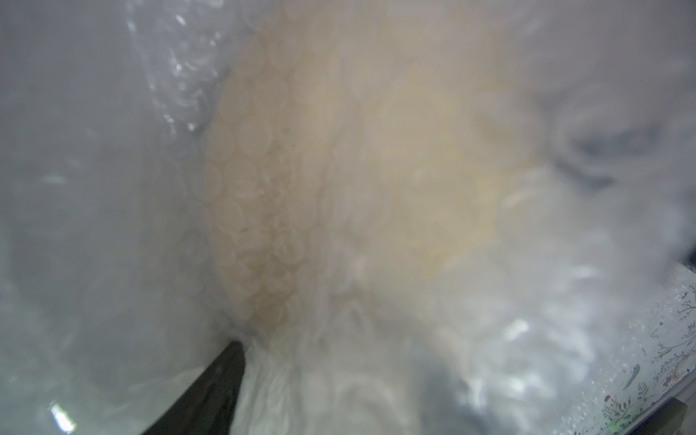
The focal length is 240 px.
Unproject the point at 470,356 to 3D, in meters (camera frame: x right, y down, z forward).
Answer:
(0.070, 0.068, 0.125)

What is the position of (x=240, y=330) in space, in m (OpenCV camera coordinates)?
(-0.033, 0.038, 0.087)

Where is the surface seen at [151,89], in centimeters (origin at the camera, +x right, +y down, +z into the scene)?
(-5.0, -3.3, 6.7)

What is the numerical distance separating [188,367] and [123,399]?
0.02 meters

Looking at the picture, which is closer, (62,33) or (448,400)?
(62,33)

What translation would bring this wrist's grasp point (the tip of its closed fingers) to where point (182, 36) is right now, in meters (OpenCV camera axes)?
(-0.041, -0.096, -0.029)

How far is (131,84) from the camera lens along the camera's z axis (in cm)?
6.5

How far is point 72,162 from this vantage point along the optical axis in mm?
64

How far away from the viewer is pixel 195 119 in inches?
2.78

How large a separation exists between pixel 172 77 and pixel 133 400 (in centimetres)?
9.5

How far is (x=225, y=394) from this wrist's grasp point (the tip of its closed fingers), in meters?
0.04

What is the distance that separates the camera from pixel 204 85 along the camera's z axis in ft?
0.23

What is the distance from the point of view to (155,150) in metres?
0.07

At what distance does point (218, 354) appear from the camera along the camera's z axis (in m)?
0.09

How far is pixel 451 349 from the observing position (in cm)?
11.9

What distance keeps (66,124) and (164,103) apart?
0.02 meters

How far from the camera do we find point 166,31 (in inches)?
2.56

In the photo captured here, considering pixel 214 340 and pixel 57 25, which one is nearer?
pixel 57 25

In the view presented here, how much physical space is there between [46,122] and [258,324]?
7.9cm

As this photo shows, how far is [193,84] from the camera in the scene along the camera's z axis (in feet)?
0.23

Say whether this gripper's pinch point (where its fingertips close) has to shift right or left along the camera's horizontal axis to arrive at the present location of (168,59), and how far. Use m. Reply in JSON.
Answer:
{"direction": "left", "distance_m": 0.045}

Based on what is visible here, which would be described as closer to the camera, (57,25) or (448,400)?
(57,25)
